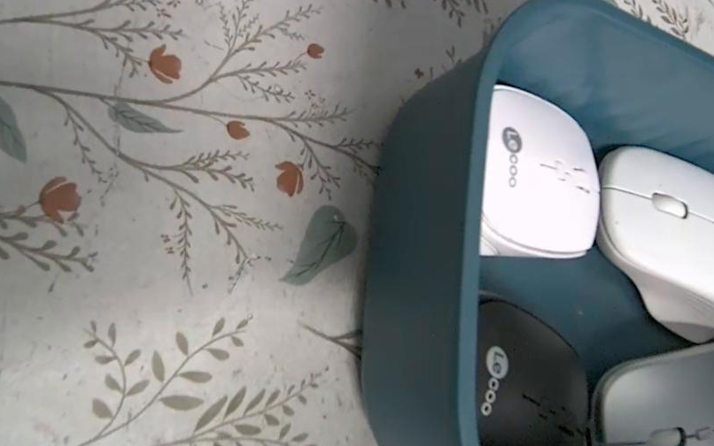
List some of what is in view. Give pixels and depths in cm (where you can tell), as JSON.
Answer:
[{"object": "storage box", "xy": [413, 242]}, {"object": "branded white mouse", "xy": [537, 177], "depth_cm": 22.5}]

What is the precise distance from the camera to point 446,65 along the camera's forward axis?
0.253m

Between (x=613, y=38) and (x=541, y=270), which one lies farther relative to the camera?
(x=541, y=270)

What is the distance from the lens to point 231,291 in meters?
0.190

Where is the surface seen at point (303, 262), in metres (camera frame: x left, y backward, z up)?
(0.020, -0.207, -0.012)

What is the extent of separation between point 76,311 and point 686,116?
9.84 inches

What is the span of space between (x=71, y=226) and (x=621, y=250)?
0.217 meters

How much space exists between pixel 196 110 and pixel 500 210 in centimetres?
10.9

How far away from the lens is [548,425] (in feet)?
0.716

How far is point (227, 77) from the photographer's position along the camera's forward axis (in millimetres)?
196

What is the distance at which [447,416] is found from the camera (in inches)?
6.20

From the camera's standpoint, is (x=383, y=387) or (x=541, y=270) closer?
(x=383, y=387)

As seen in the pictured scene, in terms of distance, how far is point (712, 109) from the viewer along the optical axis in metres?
0.269

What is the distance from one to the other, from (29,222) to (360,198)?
11.5cm

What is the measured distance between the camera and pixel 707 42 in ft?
1.180

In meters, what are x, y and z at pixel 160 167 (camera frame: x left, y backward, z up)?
(0.063, -0.181, 0.016)

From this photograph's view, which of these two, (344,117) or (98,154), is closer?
(98,154)

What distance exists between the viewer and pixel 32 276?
0.157 metres
